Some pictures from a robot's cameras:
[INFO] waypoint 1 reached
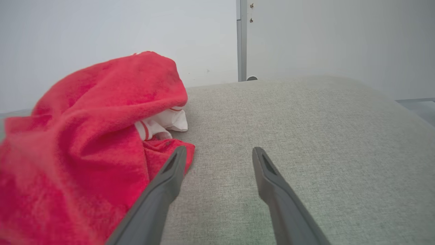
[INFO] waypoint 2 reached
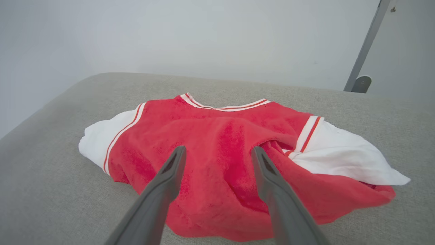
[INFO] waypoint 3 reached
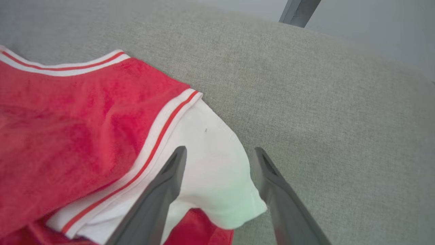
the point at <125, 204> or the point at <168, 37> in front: the point at <125, 204>
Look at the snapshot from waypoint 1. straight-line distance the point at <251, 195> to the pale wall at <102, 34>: 590 millimetres
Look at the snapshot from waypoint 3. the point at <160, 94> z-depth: 181 millimetres
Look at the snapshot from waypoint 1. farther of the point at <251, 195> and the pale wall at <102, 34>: the pale wall at <102, 34>
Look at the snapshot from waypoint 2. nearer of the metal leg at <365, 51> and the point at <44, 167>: the point at <44, 167>
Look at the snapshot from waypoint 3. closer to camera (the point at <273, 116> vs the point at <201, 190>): the point at <201, 190>
